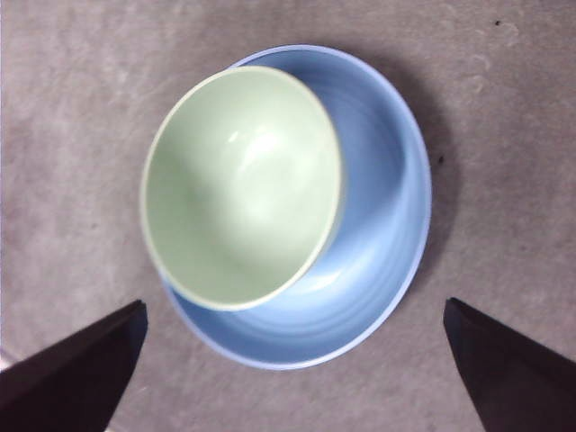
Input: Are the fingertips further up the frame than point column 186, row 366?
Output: yes
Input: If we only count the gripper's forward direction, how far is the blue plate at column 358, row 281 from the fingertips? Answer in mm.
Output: 110 millimeters
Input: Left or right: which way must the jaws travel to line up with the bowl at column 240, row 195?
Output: left
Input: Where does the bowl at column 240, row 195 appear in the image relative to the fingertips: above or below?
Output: above
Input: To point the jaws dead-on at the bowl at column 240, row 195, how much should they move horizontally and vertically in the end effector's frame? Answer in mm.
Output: 40 millimeters to the left / 20 millimeters down
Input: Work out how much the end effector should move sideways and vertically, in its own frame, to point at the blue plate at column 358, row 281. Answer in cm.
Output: 3.8 centimeters to the right / 5.4 centimeters down
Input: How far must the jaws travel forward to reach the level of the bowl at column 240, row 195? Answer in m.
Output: 0.172 meters
